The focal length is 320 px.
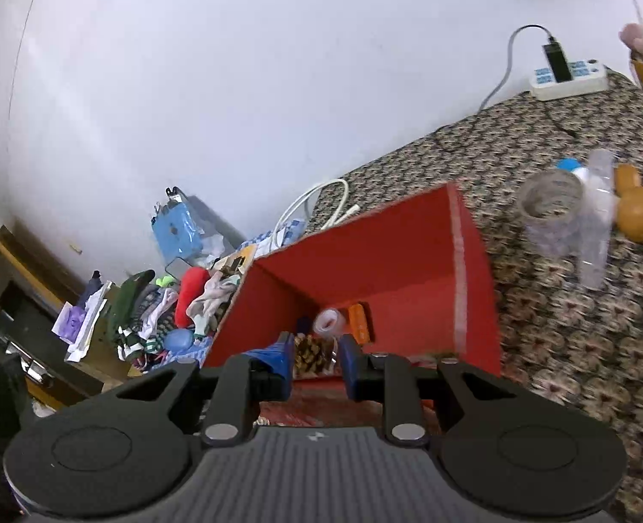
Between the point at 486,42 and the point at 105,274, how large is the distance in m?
2.061

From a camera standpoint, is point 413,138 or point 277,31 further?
point 413,138

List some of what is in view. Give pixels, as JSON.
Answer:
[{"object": "clear cup", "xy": [548, 214]}, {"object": "clear plastic bottle", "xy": [597, 223]}, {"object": "white power strip", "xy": [570, 80]}]

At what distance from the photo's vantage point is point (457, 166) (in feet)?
1.639

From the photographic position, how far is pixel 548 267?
280 millimetres

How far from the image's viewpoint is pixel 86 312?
1052mm

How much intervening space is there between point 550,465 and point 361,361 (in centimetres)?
6.6

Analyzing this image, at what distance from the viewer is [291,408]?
0.268m

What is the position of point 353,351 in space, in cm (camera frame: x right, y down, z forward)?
(1.1, 3.1, 10.6)

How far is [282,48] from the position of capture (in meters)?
0.562

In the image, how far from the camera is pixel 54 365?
8.650ft

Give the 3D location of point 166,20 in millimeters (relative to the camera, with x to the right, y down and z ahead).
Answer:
(-366, -573, 525)

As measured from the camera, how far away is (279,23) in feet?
1.705

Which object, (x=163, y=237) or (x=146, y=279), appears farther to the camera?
(x=163, y=237)

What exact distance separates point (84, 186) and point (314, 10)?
1134 millimetres

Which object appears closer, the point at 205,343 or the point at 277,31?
the point at 277,31

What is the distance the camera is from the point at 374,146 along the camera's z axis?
70.2 centimetres

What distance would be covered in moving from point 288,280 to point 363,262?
0.402 ft
